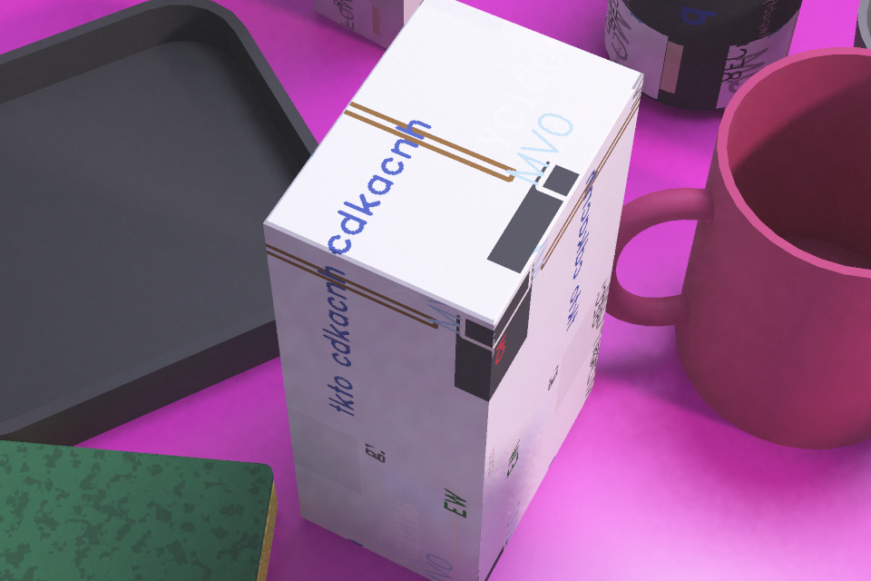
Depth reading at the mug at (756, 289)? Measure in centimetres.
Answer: 52.6cm.
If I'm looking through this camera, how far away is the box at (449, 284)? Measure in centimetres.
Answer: 41.9cm.
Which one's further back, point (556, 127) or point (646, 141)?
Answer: Point (646, 141).
